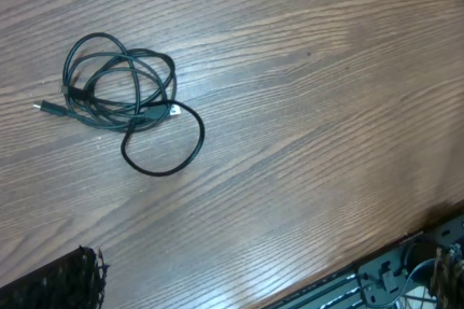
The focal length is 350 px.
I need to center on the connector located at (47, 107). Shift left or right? left
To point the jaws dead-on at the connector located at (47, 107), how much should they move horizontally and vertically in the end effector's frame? 10.1 inches to the left, 2.5 inches down
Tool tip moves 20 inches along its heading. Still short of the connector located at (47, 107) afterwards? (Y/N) N
